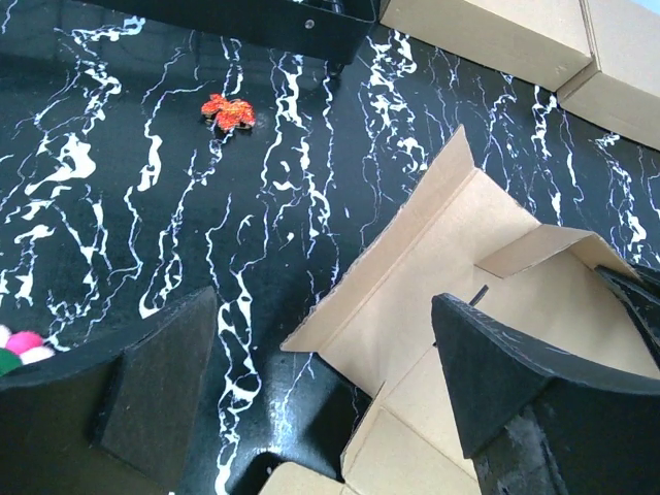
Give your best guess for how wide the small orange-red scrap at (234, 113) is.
Something like 4.7cm.
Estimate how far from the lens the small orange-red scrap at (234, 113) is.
It's roughly 35.3cm from the lens.
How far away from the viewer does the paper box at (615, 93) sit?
Close to 50.0cm.
